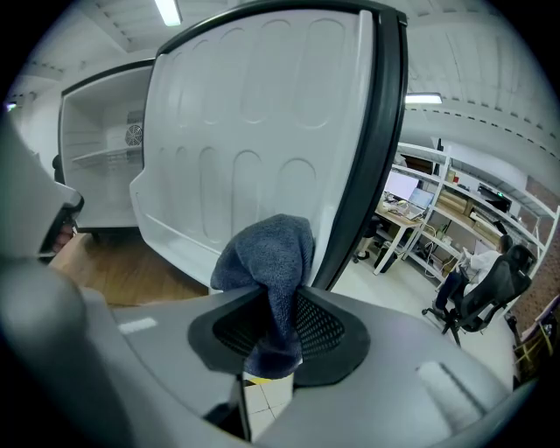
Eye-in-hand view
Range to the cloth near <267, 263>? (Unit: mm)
Approx. 96 millimetres
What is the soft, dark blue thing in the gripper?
A cloth
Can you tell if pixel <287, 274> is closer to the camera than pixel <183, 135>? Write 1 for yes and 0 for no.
1
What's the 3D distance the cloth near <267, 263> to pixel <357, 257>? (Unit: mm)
Approx. 2097 millimetres
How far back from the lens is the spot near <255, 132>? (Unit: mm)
Approx. 125 millimetres
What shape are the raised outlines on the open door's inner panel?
They are elongated with rounded ends.
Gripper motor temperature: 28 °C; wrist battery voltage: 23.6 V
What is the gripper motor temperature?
The gripper motor temperature is 28 °C.
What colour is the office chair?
The office chair is black.
